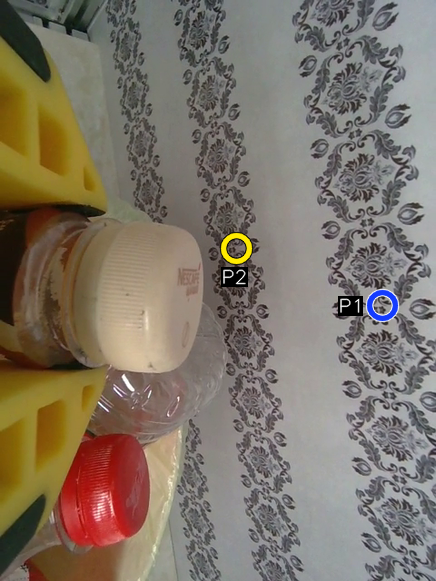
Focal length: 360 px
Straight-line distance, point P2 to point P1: 14 cm.
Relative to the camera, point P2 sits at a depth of 34 cm.
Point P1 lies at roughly 24 cm from the camera.
